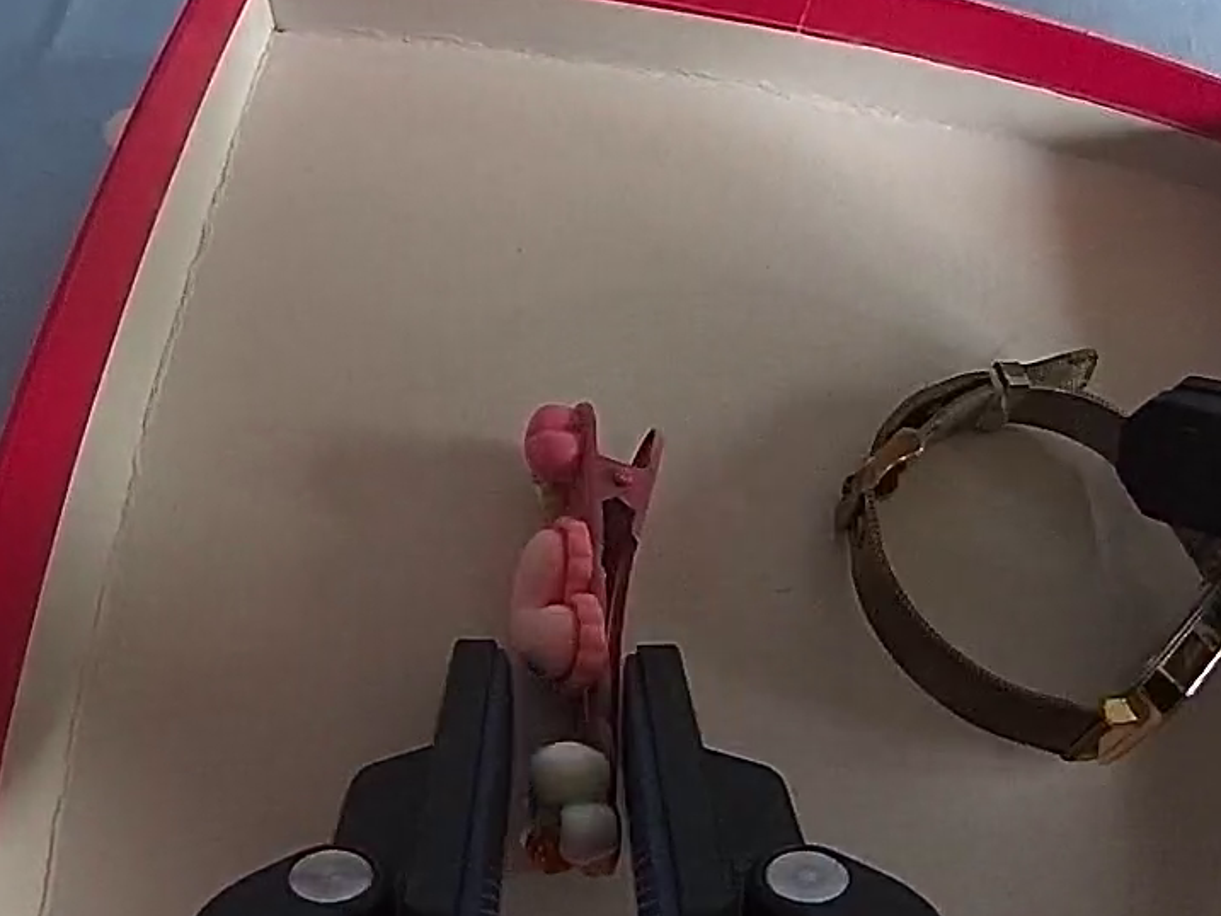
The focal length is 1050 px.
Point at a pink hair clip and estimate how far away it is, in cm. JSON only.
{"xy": [567, 608], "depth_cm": 12.0}
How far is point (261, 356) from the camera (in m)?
0.145
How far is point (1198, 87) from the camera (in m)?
0.169
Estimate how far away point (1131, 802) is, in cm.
12.6
